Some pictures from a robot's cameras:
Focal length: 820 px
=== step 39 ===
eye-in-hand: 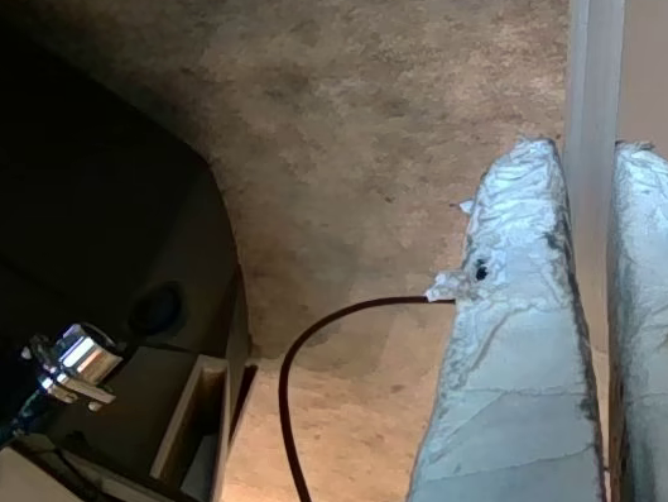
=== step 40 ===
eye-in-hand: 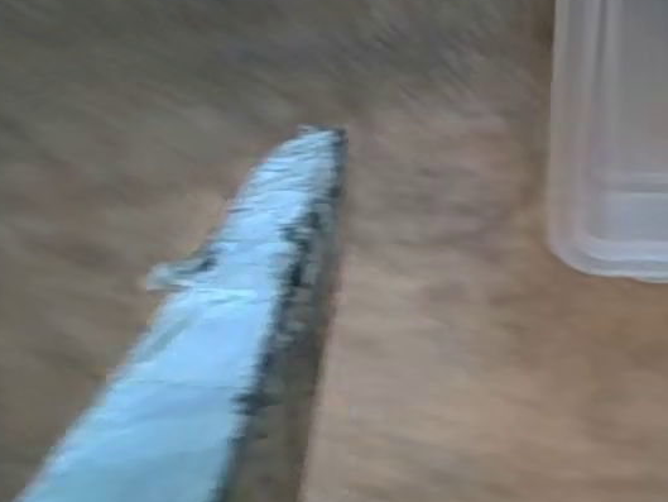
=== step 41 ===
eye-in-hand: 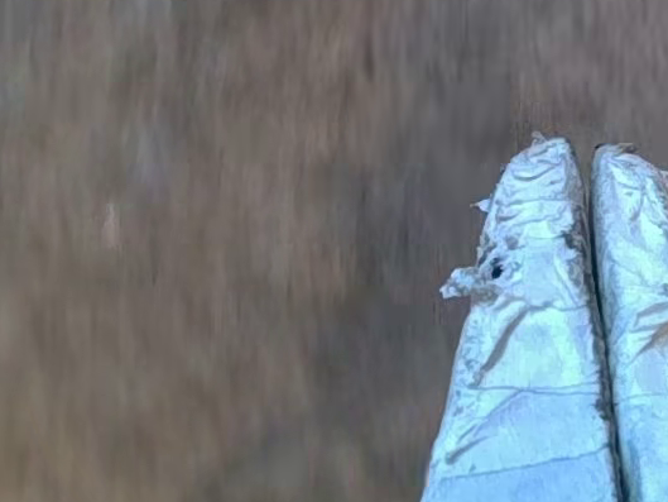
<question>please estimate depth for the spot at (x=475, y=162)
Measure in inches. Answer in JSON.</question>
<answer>{"value_in": 9.5}</answer>
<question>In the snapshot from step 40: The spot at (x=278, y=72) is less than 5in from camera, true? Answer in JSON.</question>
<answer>{"value": false}</answer>
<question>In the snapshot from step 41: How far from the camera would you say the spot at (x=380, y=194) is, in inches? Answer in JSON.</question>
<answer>{"value_in": 10.0}</answer>
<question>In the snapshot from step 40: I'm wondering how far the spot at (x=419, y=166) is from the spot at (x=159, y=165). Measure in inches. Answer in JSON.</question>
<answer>{"value_in": 3.5}</answer>
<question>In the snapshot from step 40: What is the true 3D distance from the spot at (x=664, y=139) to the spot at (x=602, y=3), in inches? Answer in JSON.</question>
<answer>{"value_in": 1.6}</answer>
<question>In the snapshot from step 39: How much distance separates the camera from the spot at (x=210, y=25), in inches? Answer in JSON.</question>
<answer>{"value_in": 17.3}</answer>
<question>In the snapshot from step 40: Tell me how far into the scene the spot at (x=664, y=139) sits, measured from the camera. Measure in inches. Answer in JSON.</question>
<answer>{"value_in": 8.3}</answer>
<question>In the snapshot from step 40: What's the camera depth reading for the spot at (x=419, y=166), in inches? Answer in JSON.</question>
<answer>{"value_in": 10.5}</answer>
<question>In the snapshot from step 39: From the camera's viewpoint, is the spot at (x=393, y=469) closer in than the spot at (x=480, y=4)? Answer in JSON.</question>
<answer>{"value": false}</answer>
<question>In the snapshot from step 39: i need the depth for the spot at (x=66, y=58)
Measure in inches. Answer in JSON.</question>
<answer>{"value_in": 19.6}</answer>
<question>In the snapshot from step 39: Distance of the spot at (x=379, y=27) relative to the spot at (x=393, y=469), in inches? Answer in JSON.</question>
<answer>{"value_in": 27.1}</answer>
